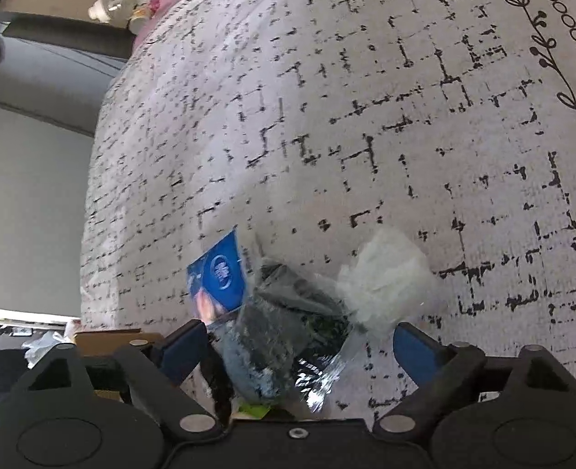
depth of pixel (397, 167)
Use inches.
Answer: It's 7.1 in away.
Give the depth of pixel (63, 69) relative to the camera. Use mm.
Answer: Approximately 1066 mm.
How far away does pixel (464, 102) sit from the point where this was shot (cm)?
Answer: Approximately 16.0 cm.
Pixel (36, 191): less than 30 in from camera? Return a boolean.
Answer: False
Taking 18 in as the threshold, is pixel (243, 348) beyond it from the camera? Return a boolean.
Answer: False
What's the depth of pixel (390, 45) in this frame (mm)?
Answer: Depth: 193 mm.
